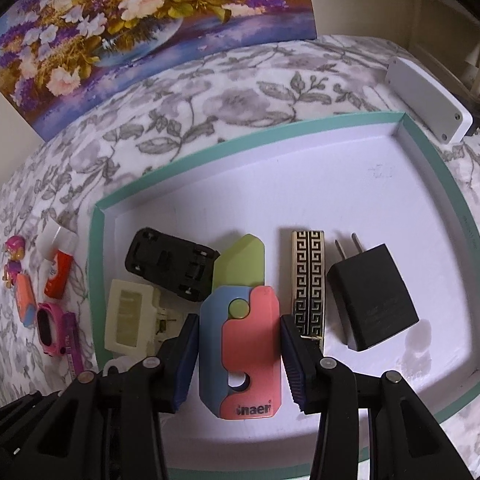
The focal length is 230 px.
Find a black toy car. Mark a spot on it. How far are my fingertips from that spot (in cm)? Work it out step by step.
Where the fingertips would meet: at (238, 322), depth ≈ 12.9 cm
Black toy car: at (170, 268), depth ≈ 13.9 cm
Forward = object depth - fingertip depth = 13.9 - 12.9 = 1.0 cm
Right of the fingertips ≈ -4.3 cm
Down from the fingertips ≈ -3.1 cm
Total distance = sqrt(forward^2 + right^2 + down^2) = sqrt(1.0^2 + (-4.3)^2 + (-3.1)^2) = 5.4 cm
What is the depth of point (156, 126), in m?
0.22
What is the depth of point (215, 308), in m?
0.11
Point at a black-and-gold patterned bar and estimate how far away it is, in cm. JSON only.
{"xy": [308, 284], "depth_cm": 12.4}
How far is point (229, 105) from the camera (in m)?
0.20
